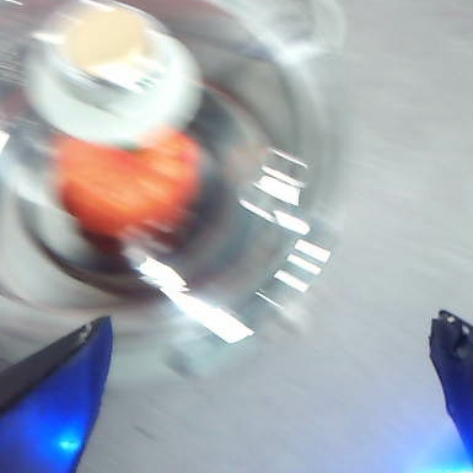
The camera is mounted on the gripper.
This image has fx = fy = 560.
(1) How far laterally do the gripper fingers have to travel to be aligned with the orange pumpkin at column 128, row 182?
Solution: 3.2 inches to the left
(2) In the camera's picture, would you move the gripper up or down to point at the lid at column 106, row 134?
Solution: up
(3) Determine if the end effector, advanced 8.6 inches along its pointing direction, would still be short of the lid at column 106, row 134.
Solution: nope
